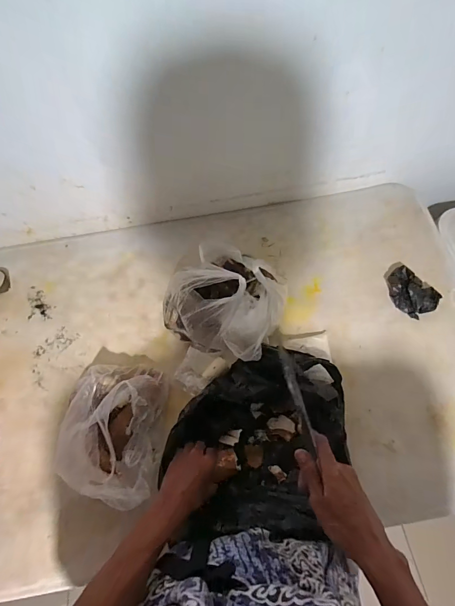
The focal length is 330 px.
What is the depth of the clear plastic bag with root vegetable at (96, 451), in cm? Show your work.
Edges: (110, 365), (111, 508)
Physical size ≈ 27.0 cm
Size in the image = √((111 − 110)² + (508 − 365)²) = 143 px
Depth = focal length × physical size ÷ size in the image = 330 × 27.0 ÷ 143 = 62.3 cm
